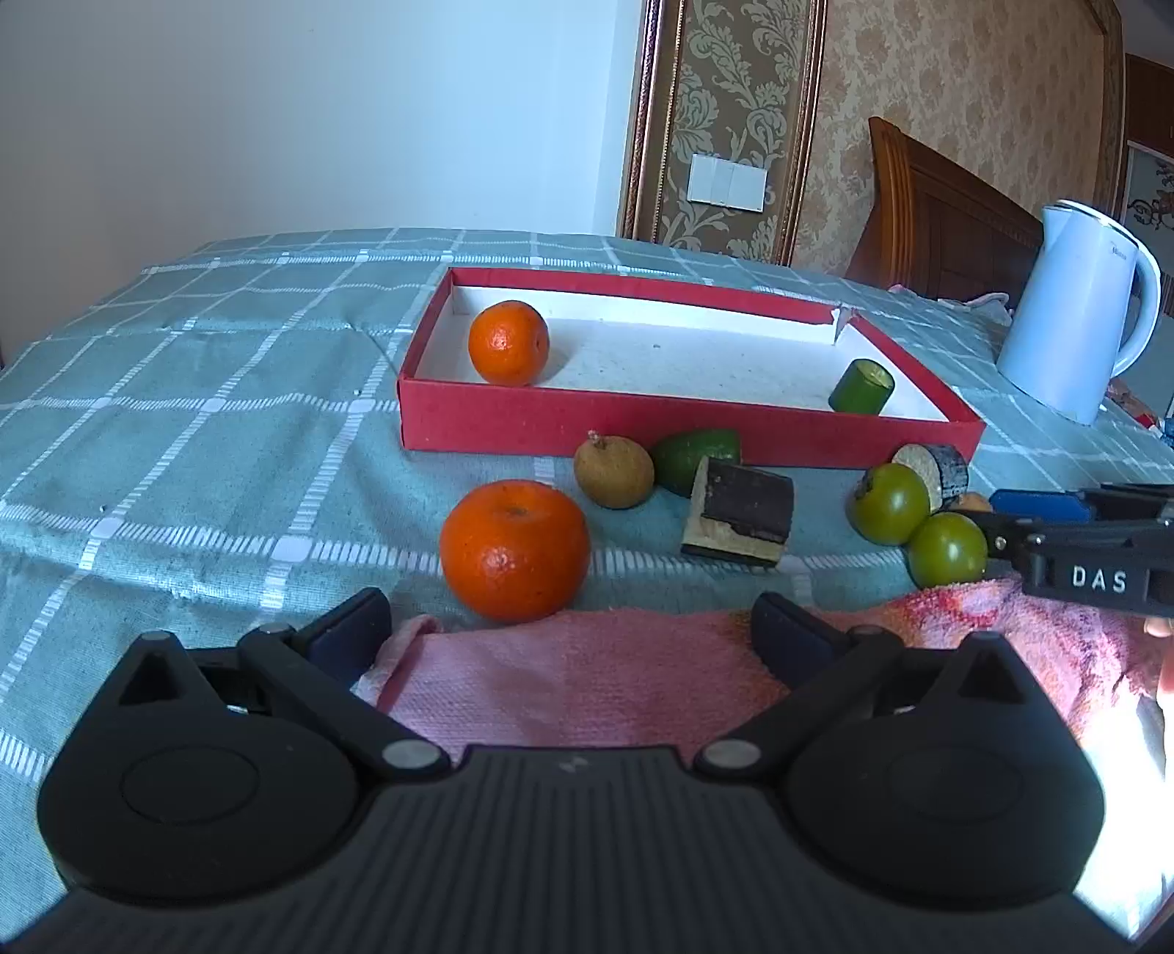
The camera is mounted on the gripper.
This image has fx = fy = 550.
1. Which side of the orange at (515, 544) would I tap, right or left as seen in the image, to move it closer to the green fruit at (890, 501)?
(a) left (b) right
(a)
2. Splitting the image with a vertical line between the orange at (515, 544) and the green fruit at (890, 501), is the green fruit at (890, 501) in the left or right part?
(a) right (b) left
(a)
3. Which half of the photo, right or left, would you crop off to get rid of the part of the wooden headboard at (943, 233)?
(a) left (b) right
(b)
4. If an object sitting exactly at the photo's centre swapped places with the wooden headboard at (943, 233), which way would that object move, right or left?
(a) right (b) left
(a)
